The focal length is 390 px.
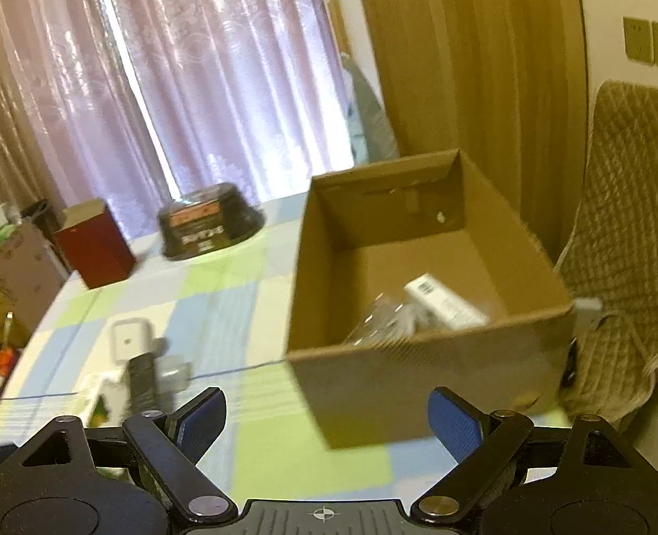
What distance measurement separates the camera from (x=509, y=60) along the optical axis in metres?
0.68

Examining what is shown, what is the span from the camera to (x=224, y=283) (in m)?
0.60

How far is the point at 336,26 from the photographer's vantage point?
942mm

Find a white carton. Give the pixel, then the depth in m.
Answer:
[445,303], 0.351 m

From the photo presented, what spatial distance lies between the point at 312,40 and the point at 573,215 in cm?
108.6

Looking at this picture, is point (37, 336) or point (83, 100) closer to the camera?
point (37, 336)

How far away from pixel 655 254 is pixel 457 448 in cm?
69.7

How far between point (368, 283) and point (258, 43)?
4.065ft

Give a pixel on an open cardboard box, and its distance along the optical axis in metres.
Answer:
(377, 371), 0.265 metres

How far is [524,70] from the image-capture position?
2.250ft

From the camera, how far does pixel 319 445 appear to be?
339mm

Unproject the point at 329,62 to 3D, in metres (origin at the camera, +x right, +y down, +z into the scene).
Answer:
(0.003, -0.784, 1.366)

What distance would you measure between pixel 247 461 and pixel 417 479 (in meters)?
0.16

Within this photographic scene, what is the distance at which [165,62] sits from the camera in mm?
1332

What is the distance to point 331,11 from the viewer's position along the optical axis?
3.017 ft

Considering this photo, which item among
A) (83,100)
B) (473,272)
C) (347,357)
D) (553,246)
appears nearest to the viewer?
(347,357)

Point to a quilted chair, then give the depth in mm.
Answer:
(650, 261), 541 mm

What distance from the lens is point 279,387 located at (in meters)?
0.41

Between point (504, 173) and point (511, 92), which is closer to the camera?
point (511, 92)

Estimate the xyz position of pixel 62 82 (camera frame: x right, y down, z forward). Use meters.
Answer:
(-1.121, -0.819, 1.264)
